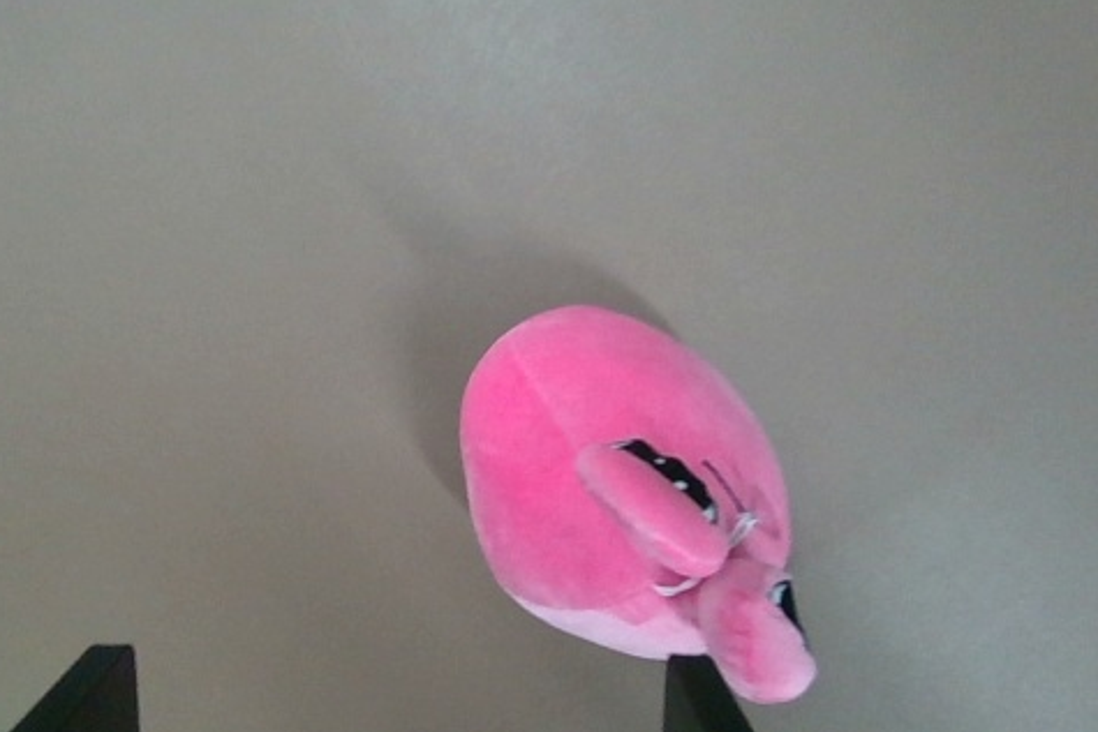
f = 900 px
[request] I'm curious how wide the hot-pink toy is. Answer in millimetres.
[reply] Around 139 mm.
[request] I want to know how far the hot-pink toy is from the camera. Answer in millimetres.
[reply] Around 326 mm.
